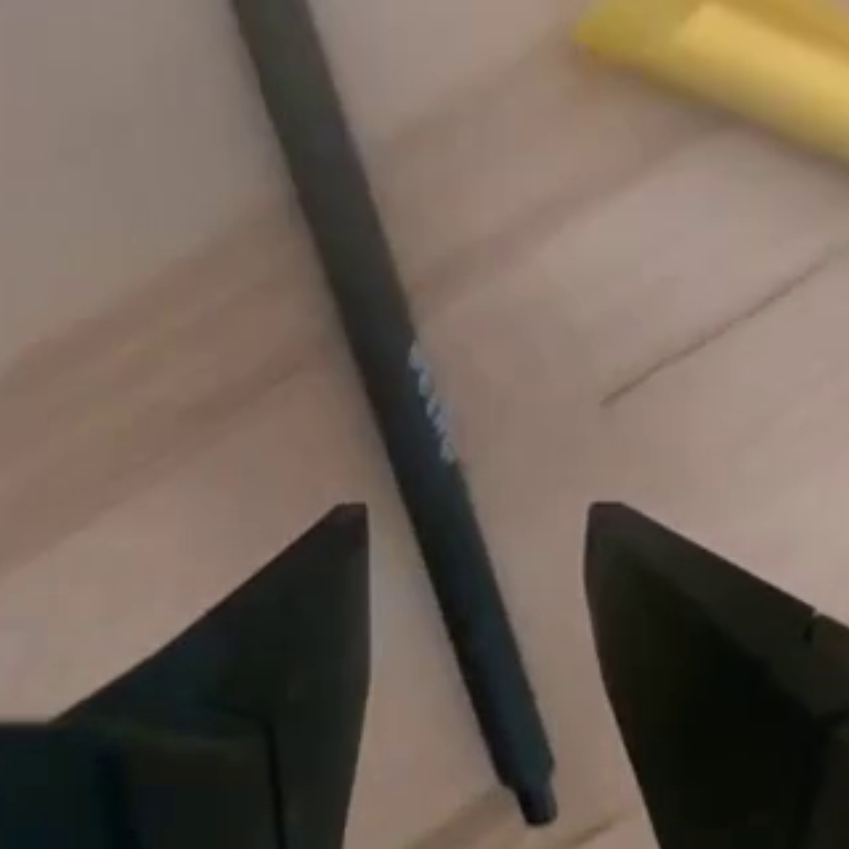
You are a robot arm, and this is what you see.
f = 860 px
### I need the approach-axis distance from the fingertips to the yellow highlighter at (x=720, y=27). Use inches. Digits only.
0.8

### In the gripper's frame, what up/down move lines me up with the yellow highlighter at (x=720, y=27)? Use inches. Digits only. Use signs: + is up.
2.5

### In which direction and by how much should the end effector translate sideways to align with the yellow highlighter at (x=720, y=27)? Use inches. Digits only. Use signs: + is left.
-1.2

